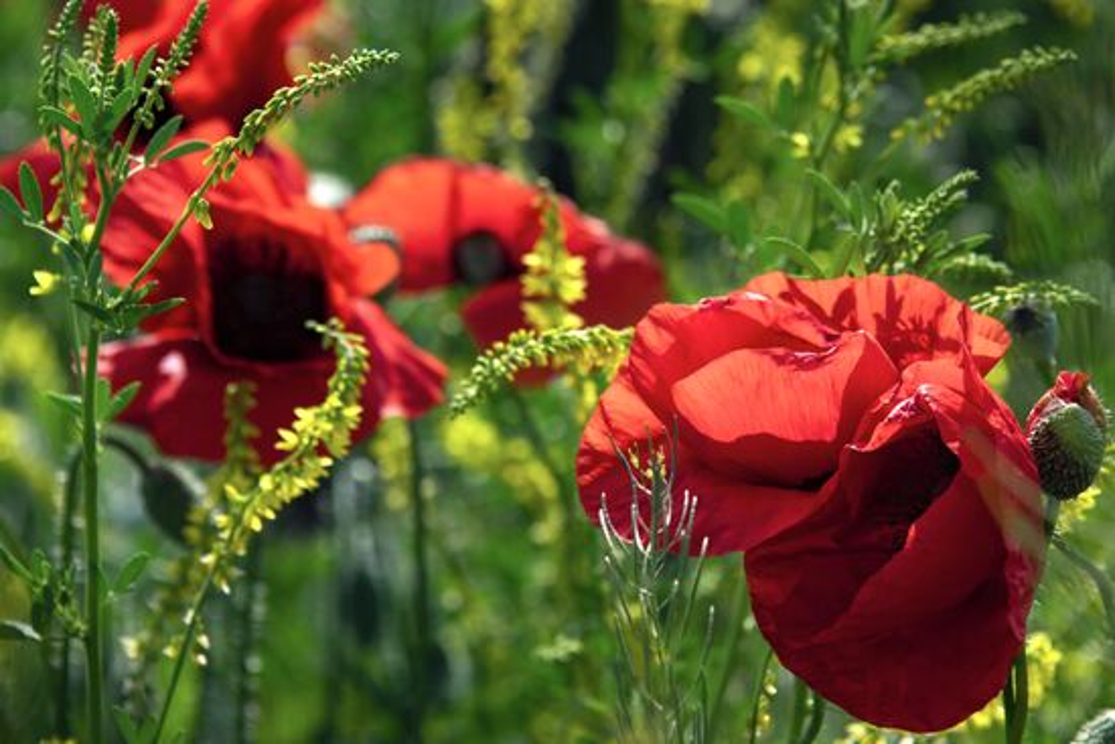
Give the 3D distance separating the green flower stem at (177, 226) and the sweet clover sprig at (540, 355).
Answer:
80 mm
